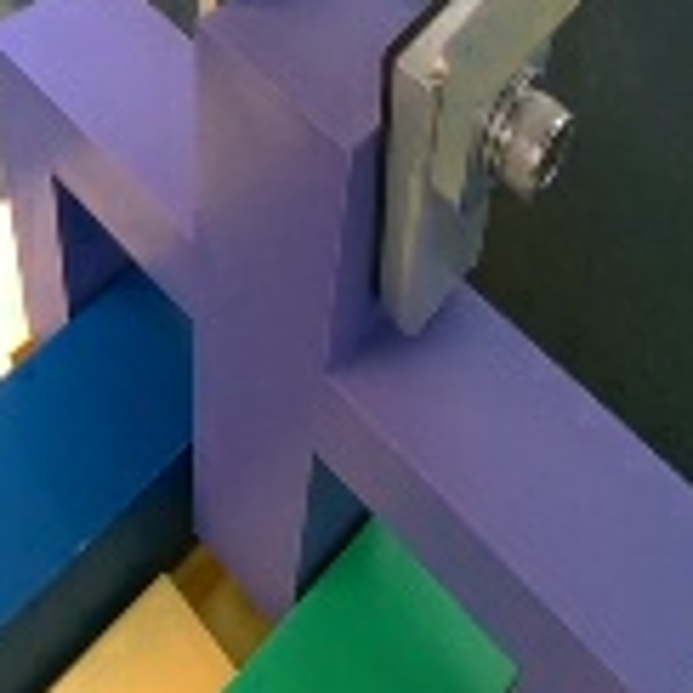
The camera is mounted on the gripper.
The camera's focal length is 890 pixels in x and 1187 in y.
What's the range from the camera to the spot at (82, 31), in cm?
about 17.8 cm
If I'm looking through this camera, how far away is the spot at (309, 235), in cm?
about 12.7 cm
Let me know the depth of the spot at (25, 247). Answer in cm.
about 20.3 cm
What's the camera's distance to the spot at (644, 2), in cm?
about 25.0 cm
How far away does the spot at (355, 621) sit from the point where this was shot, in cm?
about 17.1 cm
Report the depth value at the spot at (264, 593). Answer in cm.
about 18.6 cm
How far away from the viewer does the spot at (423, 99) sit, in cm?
about 11.0 cm
